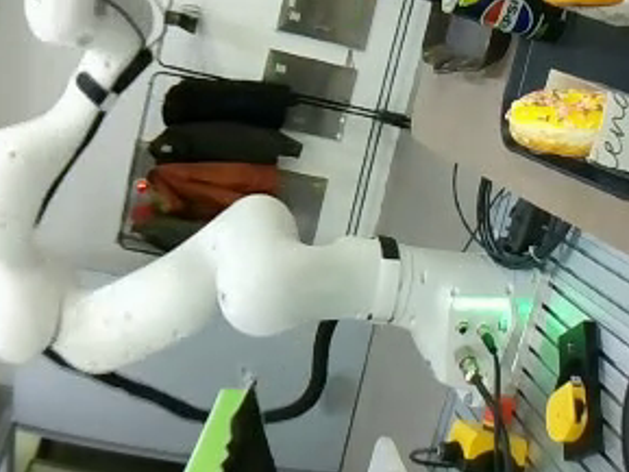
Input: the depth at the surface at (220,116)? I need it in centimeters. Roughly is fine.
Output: Roughly 393 cm from the viewpoint.
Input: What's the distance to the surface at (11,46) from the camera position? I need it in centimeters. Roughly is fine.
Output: It's roughly 389 cm from the lens.
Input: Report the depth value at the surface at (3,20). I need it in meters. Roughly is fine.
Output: Close to 3.86 m.
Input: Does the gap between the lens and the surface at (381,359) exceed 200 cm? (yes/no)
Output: Yes.
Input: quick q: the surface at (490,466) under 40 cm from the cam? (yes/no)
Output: No.
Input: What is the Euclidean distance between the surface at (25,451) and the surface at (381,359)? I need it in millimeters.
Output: Estimated: 2050 mm.
